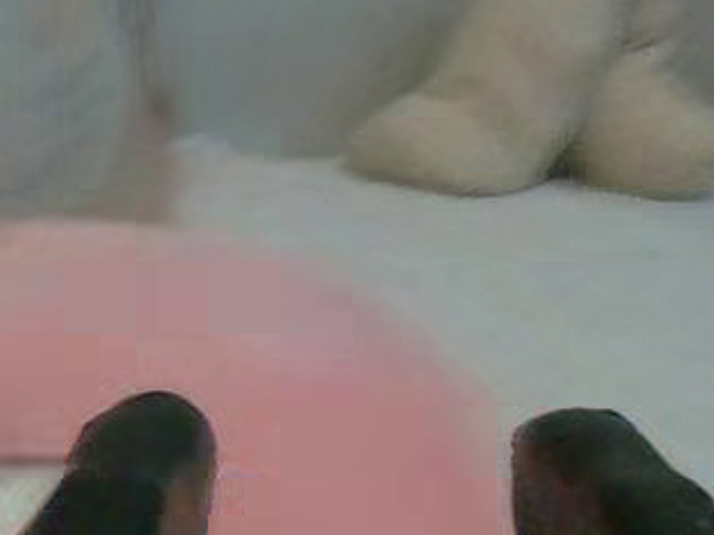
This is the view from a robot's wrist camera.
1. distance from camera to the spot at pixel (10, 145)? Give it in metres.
The camera is 0.512 metres from the spot at pixel (10, 145).
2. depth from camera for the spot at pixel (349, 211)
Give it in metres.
Close to 0.992 metres.
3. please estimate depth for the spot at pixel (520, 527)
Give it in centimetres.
Around 10.4 centimetres.
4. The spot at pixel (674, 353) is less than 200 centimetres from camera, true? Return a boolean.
True
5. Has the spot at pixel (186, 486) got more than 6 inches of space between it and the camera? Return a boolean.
False
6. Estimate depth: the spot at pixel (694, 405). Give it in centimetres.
Close to 63.2 centimetres.
